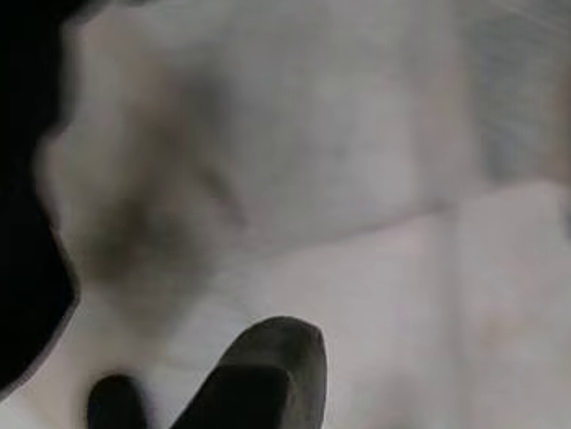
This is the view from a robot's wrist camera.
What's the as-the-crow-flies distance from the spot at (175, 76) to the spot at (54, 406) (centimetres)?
37.6 centimetres
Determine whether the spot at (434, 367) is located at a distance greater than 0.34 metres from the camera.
yes
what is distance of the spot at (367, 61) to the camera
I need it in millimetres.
682 millimetres
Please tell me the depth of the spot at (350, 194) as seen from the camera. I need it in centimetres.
66.8 centimetres
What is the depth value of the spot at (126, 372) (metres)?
0.705 metres
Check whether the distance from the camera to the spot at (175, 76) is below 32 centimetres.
no
